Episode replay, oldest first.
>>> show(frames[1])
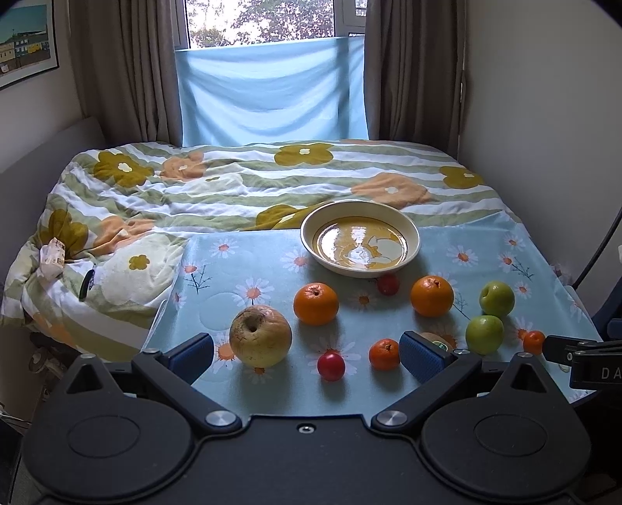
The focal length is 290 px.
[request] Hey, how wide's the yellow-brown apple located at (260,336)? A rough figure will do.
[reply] 0.07 m
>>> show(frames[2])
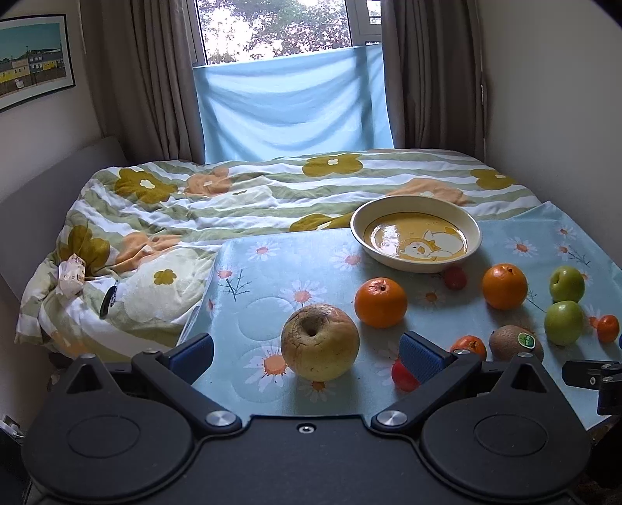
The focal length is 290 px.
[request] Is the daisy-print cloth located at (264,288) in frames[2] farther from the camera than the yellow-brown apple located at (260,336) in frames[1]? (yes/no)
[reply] Yes
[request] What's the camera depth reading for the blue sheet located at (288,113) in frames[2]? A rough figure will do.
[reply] 1.52 m
